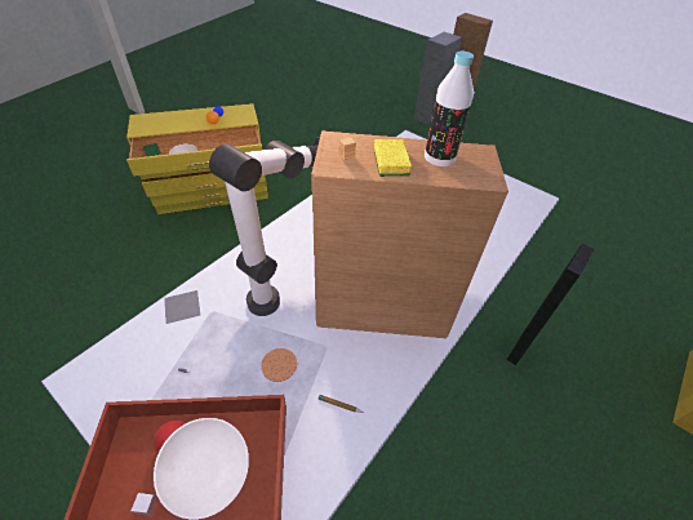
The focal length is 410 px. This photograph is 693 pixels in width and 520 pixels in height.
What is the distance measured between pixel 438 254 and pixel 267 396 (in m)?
0.51

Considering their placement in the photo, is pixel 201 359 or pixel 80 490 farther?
pixel 201 359

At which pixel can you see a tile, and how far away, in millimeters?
(182, 306), 1210 millimeters

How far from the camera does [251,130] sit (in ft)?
7.53

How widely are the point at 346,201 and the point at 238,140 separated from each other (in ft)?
5.60

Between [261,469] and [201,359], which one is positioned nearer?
[261,469]

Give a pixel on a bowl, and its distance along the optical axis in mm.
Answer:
[200,469], 873 mm

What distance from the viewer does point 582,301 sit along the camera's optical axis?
2.18 meters

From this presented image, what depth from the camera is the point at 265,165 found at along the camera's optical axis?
2.994ft

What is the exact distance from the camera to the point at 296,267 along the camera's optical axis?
4.353ft

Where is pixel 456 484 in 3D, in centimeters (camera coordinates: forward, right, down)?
(157.6, 41.9, 85.5)

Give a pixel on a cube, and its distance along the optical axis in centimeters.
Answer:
[143, 505], 85.2 centimeters

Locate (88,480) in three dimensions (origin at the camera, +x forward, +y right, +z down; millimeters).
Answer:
(864, -530, 452)

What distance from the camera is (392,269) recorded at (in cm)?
96.4

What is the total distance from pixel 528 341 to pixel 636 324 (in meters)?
0.79

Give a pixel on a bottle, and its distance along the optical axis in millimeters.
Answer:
(451, 112), 730 millimeters

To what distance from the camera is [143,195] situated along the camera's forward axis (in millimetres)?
2609

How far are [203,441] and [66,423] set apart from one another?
45.48 inches

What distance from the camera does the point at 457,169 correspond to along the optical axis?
811 millimetres

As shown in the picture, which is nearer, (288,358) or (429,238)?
(429,238)

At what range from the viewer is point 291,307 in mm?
1223
